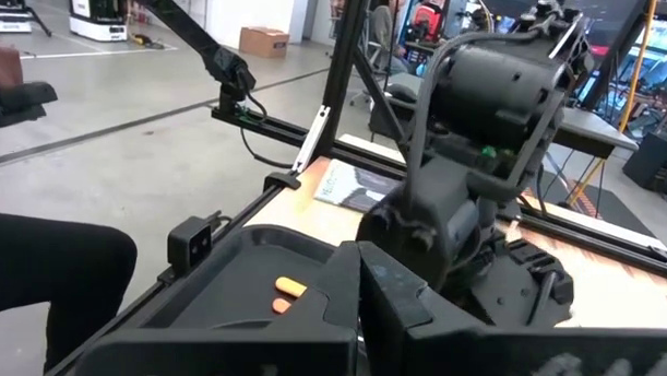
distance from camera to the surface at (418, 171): 0.2 metres.
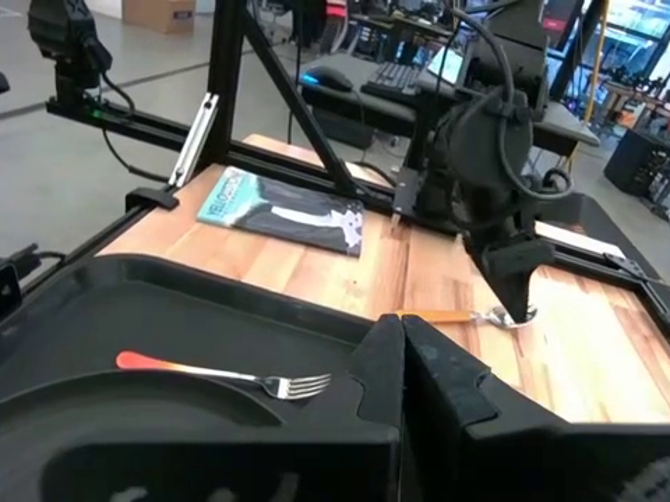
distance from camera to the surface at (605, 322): 0.6 metres.
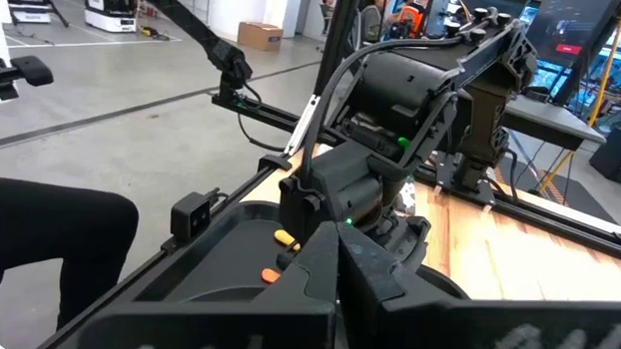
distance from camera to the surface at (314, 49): 6.3 metres.
